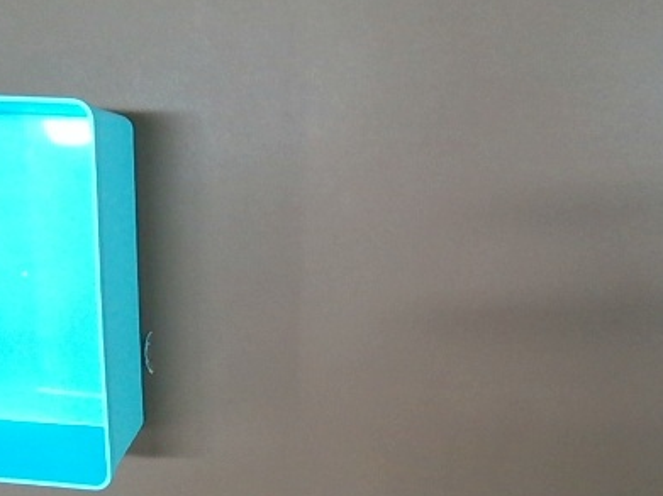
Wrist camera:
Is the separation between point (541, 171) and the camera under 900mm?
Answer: Yes
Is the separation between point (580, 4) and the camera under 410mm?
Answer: No
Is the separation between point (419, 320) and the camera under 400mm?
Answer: No
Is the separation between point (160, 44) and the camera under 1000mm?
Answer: Yes
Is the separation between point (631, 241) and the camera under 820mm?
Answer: Yes
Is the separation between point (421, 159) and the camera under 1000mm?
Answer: Yes
